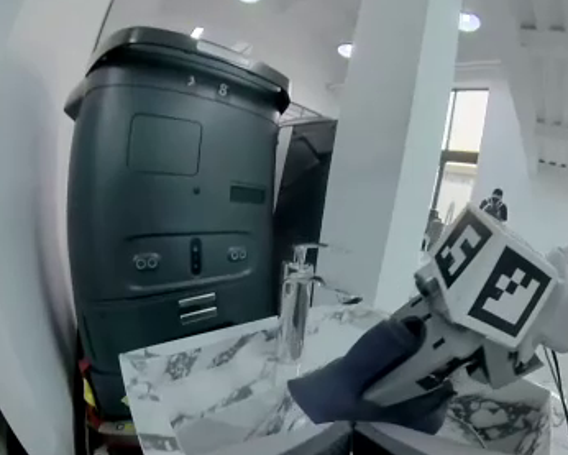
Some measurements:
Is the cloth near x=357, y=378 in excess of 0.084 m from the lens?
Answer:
Yes.
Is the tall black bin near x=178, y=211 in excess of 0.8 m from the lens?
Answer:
No.
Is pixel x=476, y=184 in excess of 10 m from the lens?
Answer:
No.
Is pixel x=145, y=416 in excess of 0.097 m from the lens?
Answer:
Yes.
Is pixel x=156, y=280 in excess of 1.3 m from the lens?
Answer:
No.
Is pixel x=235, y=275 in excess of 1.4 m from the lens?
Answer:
No.
